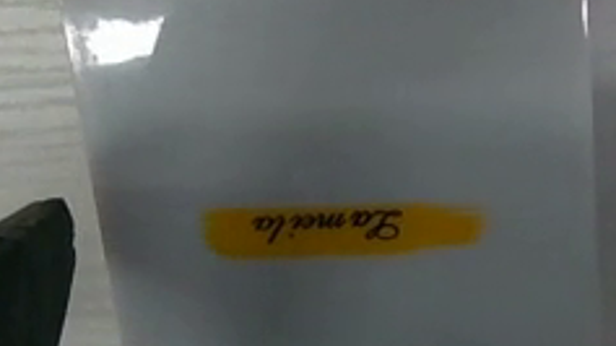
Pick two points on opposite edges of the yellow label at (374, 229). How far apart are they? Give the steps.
Real size ~ 3.9 cm
Opposite edges: (204, 234), (484, 227)
Size in pixels = sqrt((484 - 204)**2 + (234 - 227)**2) = 280 px
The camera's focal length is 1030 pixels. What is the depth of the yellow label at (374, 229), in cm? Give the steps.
Depth = focal length * real size / size in pixels = 1030 * 3.9 / 280 = 14.3 cm
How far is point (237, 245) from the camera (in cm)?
14.4
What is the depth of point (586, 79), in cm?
13.4
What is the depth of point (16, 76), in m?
0.160
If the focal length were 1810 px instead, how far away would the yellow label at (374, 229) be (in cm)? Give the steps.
Depth = focal length * real size / size in pixels = 1810 * 3.9 / 280 = 25.2 cm
